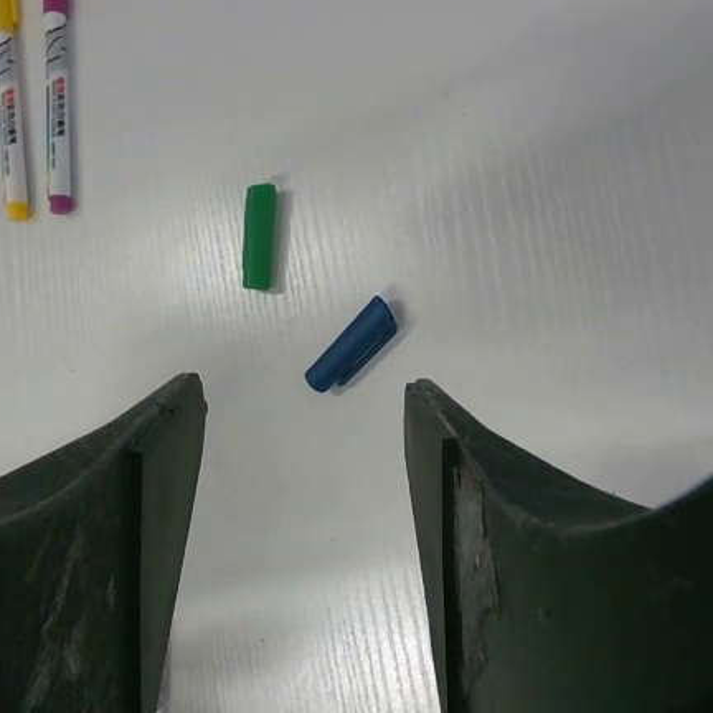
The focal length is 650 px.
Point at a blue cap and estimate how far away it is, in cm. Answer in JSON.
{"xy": [350, 345], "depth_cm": 23.8}
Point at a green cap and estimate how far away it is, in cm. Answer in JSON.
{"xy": [259, 235], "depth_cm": 25.7}
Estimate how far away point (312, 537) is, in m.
0.25
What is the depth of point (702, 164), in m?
0.20
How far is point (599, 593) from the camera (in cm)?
4.9
